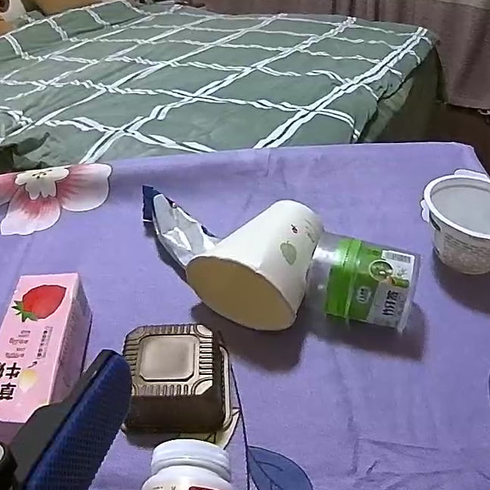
Prompt: Suppose the arm on whichever side of the frame is closer handles the box near (37, 356). Is that the right-side arm? Return JSON.
Response: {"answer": "no"}

Prompt: Moving the box near (37, 356) the greatest distance sideways to touch a side border, which border, right or left, would it touch? Return JSON.
Response: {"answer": "right"}

